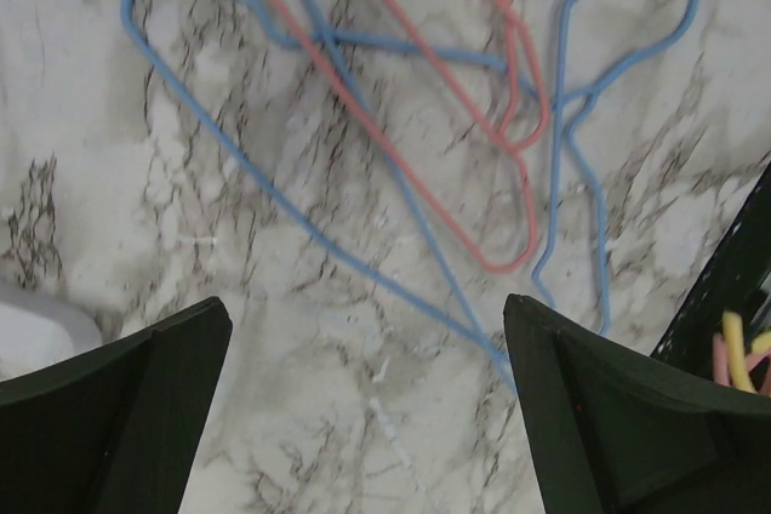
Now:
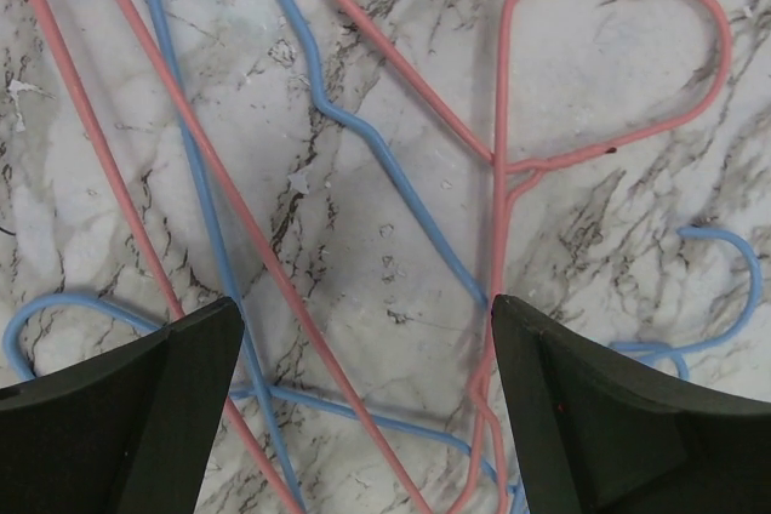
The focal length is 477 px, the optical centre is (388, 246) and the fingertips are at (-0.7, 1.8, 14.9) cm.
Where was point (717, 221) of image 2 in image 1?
out of view
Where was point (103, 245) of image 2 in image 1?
out of view
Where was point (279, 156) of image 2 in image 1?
out of view
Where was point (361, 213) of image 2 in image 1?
out of view
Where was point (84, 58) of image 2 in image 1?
out of view
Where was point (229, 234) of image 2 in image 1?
out of view
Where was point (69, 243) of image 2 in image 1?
out of view
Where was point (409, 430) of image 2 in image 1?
[455, 58]
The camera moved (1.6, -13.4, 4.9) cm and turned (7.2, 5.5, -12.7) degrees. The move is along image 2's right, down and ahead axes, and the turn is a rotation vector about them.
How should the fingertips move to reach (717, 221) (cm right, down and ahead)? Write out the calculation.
Match in image 1: out of view, so can't triangulate
Depth ≈ 21.1 cm
Right of the camera = (x - centre x) · depth / focal length = (717 - 388) · 21.1 / 477 = 14.6 cm
Down from the camera = (y - centre y) · depth / focal length = (221 - 246) · 21.1 / 477 = -1.1 cm
From the fingertips = (right, down, depth) - fingertips = (14.6, -1.1, 21.1) - (-0.7, 1.8, 14.9) = (15.3, -2.9, 6.2) cm
Would closing now pinch that exact spot? no
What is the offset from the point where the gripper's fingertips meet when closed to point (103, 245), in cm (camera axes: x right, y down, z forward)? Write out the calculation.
Match in image 1: out of view, so can't triangulate
Depth ≈ 16.3 cm
Right of the camera ≈ -9.9 cm
Down from the camera ≈ 0.0 cm
From the fingertips = (right, down, depth) - fingertips = (-9.9, 0.0, 16.3) - (-0.7, 1.8, 14.9) = (-9.2, -1.8, 1.4) cm
Would closing now pinch that exact spot? no
